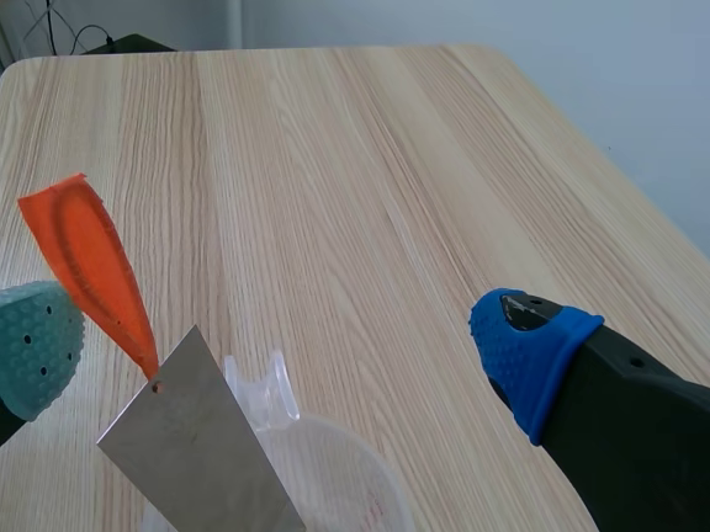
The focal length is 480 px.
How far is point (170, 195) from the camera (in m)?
0.406
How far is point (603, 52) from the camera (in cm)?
59.7
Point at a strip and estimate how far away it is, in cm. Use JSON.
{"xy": [205, 479], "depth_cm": 16.5}
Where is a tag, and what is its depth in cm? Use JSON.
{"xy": [89, 264], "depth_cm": 9.8}
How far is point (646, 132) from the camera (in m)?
0.595
